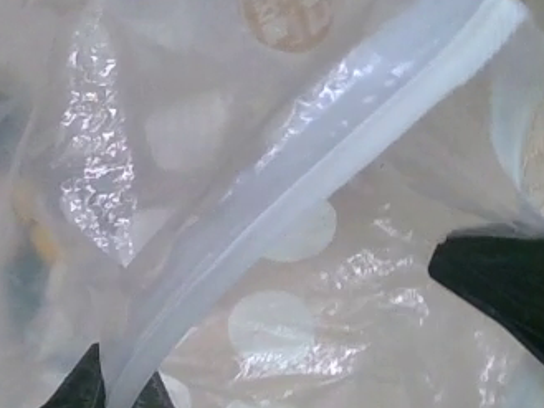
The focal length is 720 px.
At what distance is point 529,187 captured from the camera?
394mm

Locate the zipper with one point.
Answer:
(326,146)

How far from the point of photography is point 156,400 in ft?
0.345

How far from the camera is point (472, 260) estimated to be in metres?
0.218

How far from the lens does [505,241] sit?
0.698ft

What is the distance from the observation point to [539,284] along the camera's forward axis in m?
0.209
